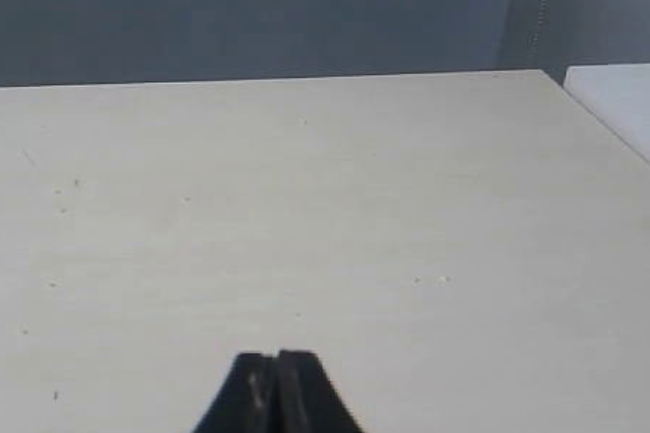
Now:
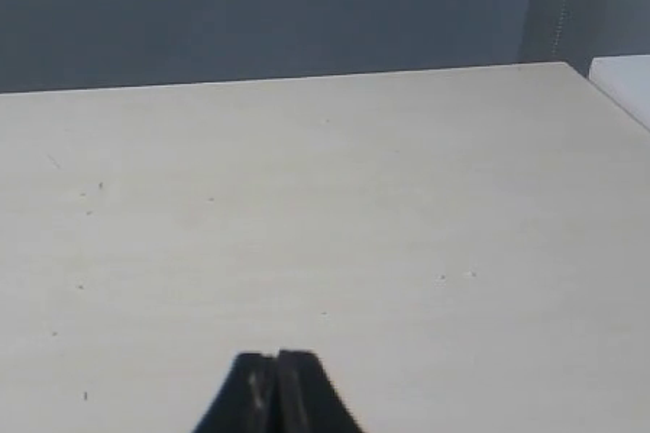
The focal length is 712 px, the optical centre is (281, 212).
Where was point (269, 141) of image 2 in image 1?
[248, 141]
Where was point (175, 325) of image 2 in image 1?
[150, 325]
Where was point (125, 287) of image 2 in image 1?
[99, 286]
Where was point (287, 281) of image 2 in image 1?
[264, 282]
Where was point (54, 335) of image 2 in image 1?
[26, 333]
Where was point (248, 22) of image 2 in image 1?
[228, 22]
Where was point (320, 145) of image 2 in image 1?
[299, 147]
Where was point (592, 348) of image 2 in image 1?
[565, 353]
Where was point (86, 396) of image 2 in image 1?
[57, 396]
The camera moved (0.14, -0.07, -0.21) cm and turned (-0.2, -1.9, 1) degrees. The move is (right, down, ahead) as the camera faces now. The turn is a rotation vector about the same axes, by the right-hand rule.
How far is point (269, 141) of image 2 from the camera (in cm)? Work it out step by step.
In image 1: (248, 141)
Lens distortion: small
Without the rotation = (248, 141) rotated by (0.2, 1.9, -1) degrees = (270, 139)
Disparity in y = 139 - 141 = -2 px, too small to triangulate
Estimated depth ~ 57.8 cm
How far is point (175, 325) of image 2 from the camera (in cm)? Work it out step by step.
In image 1: (150, 325)
Lens distortion: small
Without the rotation = (150, 325) rotated by (0.2, 1.9, -1) degrees = (176, 324)
Disparity in x = 176 - 175 = 1 px, too small to triangulate
Estimated depth ~ 40.0 cm
